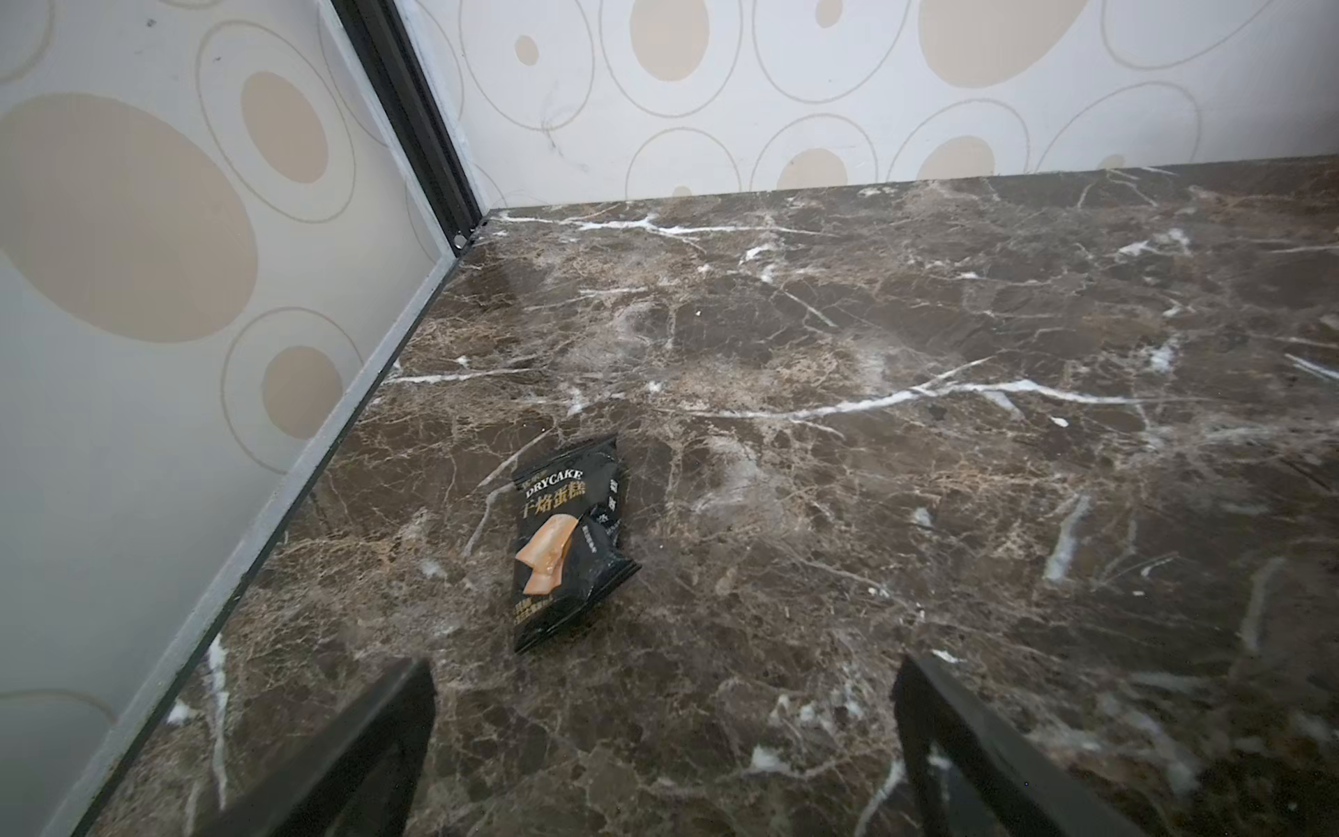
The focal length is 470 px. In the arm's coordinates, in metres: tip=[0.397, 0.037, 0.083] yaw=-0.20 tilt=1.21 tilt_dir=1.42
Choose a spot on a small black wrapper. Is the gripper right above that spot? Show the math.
Small black wrapper: pixel (569, 568)
Going straight down, the gripper lands at: (693, 752)
Error right in the image ≈ -0.042 m
Error up in the image ≈ 0.051 m
Image right, in the arm's axes = (cos(yaw), sin(yaw)) = (cos(-0.20), sin(-0.20)) = (0.980, -0.199)
Image up, in the arm's axes = (-sin(yaw), cos(yaw)) = (0.199, 0.980)
Move = error right × image right + error up × image up = -0.042 × (0.980, -0.199) + 0.051 × (0.199, 0.980) = (-0.031, 0.058) m
Goal = tip + move = (0.397, 0.037) + (-0.031, 0.058) = (0.366, 0.095) m
Length of the move = √((-0.031)² + 0.058²) = 0.066 m
Lined up (within 0.02 m)? 0.066 ≥ 0.02, so no
